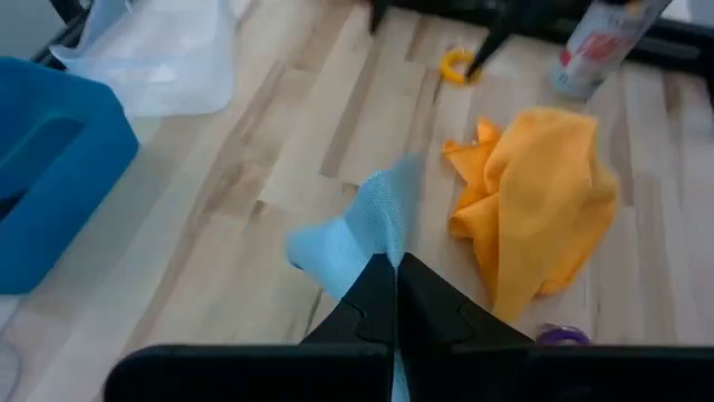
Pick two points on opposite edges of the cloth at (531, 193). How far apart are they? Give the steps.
True size ~ 15.9 cm
Edges: (495, 125), (576, 275)
Size in the image = sqrt((576 - 495)**2 + (275 - 125)**2) = 170 px
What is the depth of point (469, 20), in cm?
46.9
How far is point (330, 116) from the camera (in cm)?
38.9
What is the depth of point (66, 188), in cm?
28.6
